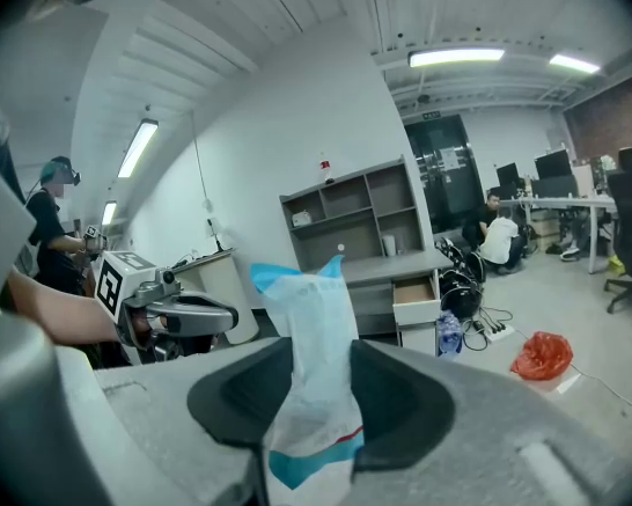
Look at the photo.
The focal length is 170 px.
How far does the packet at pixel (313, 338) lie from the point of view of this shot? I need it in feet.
The camera is 0.3 ft from the packet at pixel (313, 338).
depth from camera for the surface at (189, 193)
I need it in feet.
About 5.9 ft.
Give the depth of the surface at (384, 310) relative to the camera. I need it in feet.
It's 3.9 ft away.
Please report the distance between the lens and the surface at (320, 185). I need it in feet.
Roughly 3.7 ft.
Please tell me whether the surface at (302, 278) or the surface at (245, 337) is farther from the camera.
The surface at (245, 337) is the farther one.
